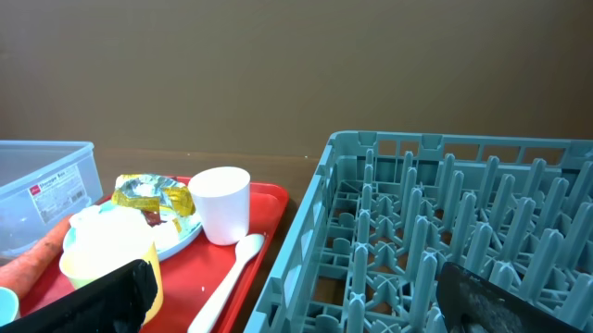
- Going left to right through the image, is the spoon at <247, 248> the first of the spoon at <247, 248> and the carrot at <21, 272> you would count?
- no
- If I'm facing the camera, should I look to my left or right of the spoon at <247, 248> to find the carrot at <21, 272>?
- right
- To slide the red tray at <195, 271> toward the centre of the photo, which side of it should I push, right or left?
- left
